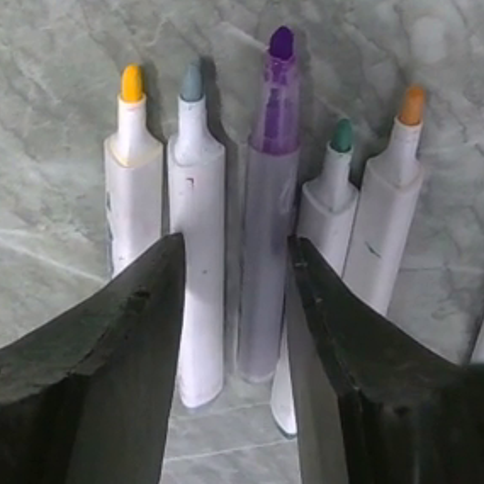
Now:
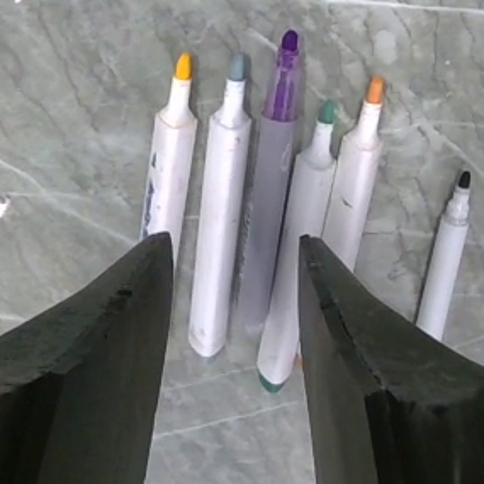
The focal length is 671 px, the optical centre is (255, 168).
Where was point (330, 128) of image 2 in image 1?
[347, 156]
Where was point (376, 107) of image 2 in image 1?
[413, 130]
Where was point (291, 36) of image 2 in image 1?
[283, 36]
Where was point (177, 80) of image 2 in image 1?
[124, 103]
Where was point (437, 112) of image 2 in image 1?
out of view
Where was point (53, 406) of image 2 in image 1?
on the gripper
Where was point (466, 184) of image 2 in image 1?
out of view
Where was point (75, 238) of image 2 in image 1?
[32, 276]
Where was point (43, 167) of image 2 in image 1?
out of view
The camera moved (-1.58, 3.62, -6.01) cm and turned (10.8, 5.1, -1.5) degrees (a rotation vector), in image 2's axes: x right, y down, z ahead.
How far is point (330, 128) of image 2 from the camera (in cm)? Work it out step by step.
Match in image 1: (347, 156)
Lens distortion: small
Without the rotation = (347, 156) rotated by (-10.8, -5.1, 1.5) degrees = (286, 285)
Shift in y = 285 - 128 = 157 px
Pixels from centre = 285 - 168 = 117 px
Depth = (focal length * move down - pixels from centre * move ahead) / shift = (671 * 3.62 - 117 * (-6.01)) / 157 = (2429.02 - (-703.17)) / 157 = 3132.19 / 157 = 20.0 cm
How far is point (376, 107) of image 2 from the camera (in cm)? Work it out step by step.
Match in image 1: (413, 130)
Lens distortion: small
Without the rotation = (413, 130) rotated by (-10.8, -5.1, 1.5) degrees = (351, 260)
Shift in y = 260 - 107 = 153 px
Pixels from centre = 260 - 168 = 92 px
Depth = (focal length * move down - pixels from centre * move ahead) / shift = (671 * 3.62 - 92 * (-6.01)) / 153 = (2429.02 - (-552.92)) / 153 = 2981.94 / 153 = 19.5 cm
